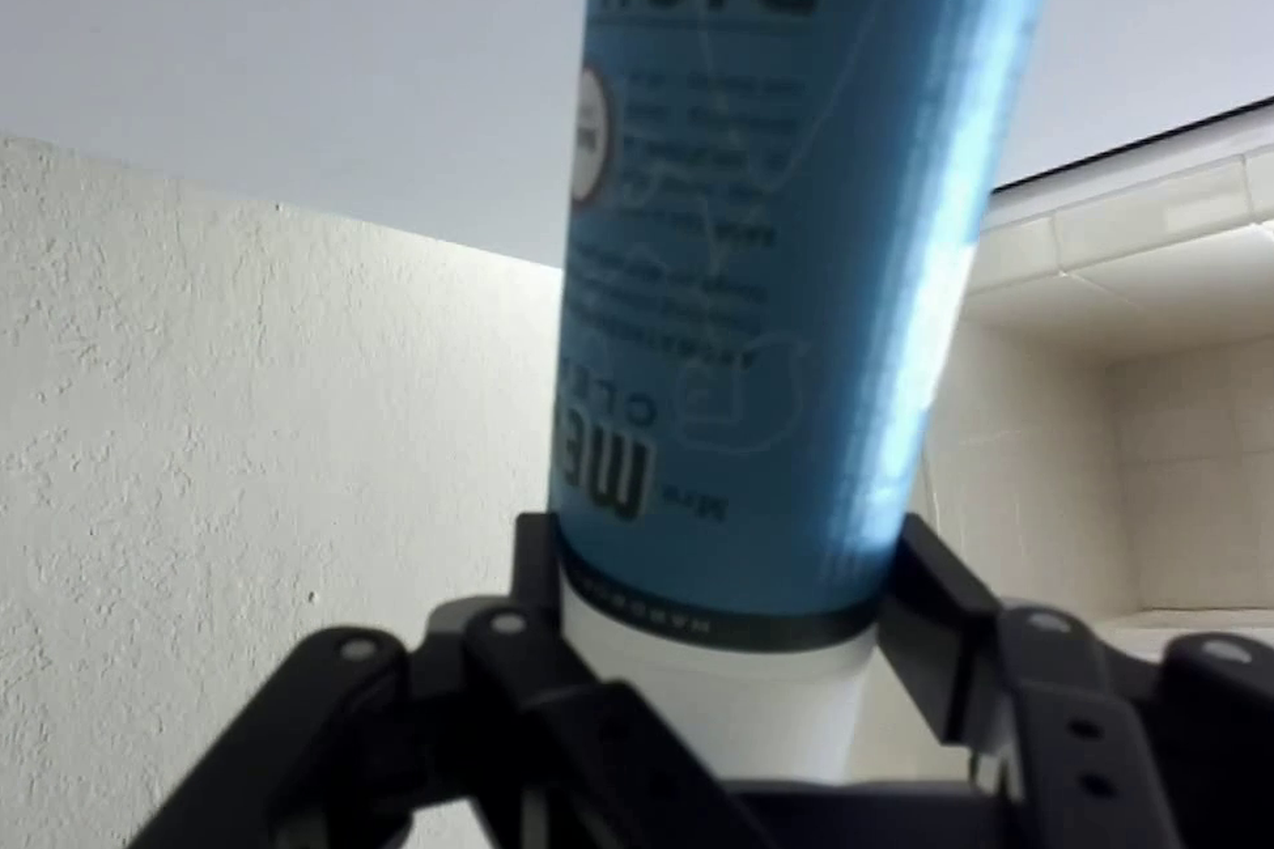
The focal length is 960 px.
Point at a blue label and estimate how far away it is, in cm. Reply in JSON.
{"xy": [795, 92], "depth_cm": 10.9}
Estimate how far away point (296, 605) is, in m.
0.502
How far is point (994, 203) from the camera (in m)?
0.943
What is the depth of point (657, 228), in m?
0.121
